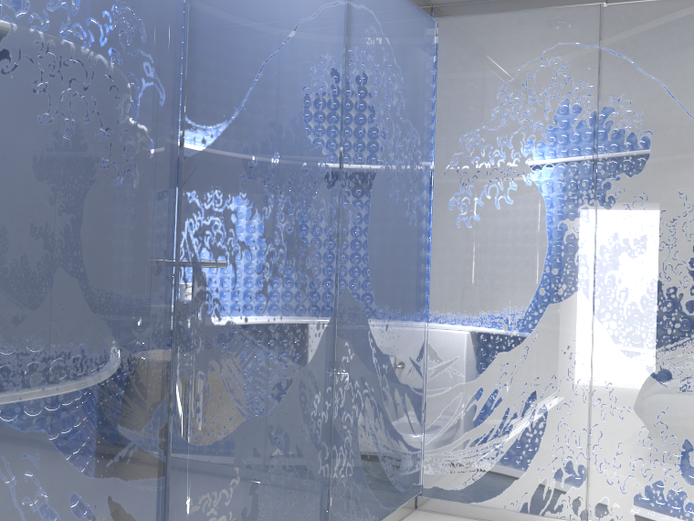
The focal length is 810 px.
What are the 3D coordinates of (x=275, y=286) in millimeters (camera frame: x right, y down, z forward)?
(-268, 97, 3069)

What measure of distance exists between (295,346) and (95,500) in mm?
1094

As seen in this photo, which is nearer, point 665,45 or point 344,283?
point 344,283

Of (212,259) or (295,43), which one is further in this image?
(295,43)

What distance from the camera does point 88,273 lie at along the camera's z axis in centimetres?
224

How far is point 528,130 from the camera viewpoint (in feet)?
13.6

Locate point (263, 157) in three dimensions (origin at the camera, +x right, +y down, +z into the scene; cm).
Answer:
(-30, -37, 296)

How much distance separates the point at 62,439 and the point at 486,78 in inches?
115

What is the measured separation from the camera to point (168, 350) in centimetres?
256

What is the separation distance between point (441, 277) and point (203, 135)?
2037 millimetres

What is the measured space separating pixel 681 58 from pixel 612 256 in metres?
1.02

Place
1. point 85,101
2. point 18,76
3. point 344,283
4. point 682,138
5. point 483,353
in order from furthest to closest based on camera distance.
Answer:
1. point 483,353
2. point 682,138
3. point 344,283
4. point 85,101
5. point 18,76

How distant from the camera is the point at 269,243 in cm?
302

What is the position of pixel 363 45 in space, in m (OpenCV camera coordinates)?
(0.08, -0.97, 3.64)

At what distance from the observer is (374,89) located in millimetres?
3758

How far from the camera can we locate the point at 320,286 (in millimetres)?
3397

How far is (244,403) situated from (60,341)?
0.89 meters

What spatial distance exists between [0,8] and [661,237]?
10.1 feet

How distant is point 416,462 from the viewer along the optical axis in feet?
14.5

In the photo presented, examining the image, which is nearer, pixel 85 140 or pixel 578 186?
pixel 85 140

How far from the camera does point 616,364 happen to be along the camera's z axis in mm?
3971

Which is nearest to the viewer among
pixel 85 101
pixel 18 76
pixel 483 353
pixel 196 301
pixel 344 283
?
pixel 18 76

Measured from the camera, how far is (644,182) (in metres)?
3.92
